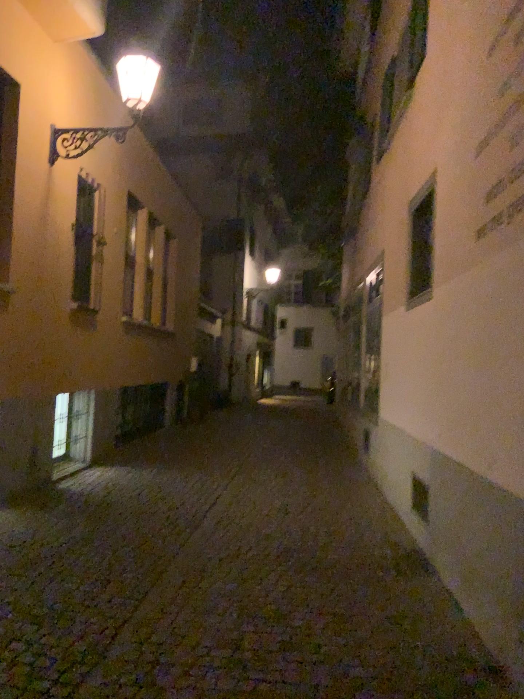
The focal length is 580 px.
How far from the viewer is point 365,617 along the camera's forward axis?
3.49 meters

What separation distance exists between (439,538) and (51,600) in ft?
8.75

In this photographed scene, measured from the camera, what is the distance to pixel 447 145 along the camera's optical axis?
4.57m

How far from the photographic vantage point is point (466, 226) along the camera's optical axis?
3912mm

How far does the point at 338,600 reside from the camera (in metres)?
3.71

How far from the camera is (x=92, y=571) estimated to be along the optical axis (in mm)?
4078

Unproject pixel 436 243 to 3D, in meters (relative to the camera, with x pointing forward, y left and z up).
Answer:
(4.76, -1.44, 0.81)

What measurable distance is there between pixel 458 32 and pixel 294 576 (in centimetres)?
421

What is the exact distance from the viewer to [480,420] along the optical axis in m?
3.48

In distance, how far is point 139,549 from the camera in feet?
15.0

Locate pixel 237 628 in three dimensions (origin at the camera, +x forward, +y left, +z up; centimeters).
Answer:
(333, 13, -164)

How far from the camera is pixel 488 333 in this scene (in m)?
3.42

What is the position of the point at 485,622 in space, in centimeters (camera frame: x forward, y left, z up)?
(306, -118, -148)

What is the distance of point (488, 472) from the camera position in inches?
129
